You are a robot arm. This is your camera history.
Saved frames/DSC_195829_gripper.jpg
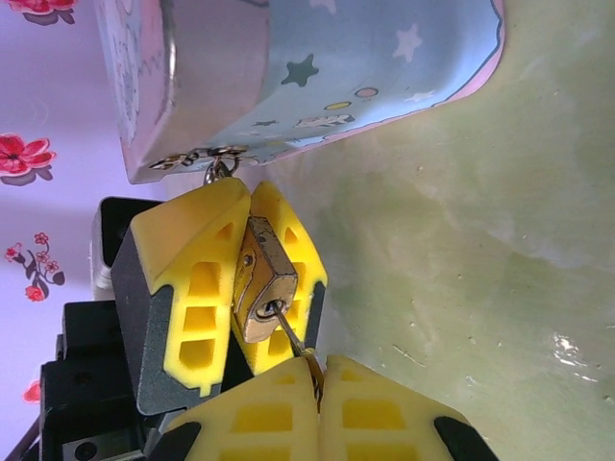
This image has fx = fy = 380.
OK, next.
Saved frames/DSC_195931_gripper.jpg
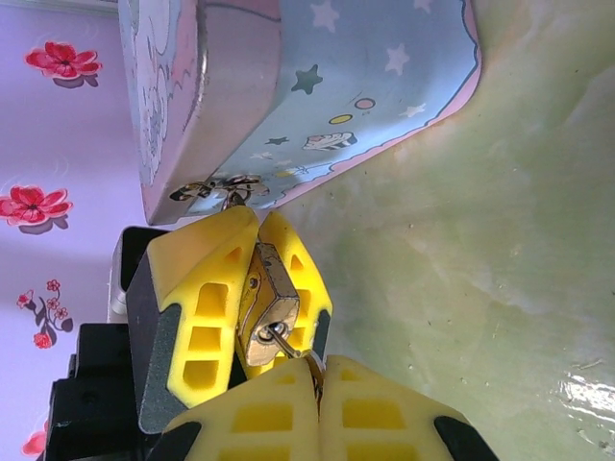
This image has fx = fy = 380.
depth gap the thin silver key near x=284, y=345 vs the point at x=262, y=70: 38 millimetres.
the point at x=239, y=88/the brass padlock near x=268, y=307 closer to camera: The point at x=239, y=88.
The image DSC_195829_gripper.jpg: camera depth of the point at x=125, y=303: 122 millimetres.
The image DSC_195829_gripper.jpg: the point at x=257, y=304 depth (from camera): 104 millimetres.
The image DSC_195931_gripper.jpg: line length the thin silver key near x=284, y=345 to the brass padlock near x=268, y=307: 16 millimetres.
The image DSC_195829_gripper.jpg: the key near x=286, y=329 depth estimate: 111 millimetres.
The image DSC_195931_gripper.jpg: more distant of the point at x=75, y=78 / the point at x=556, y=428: The point at x=75, y=78.
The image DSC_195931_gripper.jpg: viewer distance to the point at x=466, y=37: 95 millimetres.
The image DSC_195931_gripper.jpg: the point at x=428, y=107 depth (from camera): 103 millimetres.
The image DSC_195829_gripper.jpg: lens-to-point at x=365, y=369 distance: 83 millimetres.
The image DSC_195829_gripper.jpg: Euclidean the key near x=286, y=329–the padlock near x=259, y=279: 19 millimetres.
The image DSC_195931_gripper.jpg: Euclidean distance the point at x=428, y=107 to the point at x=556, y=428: 90 millimetres.
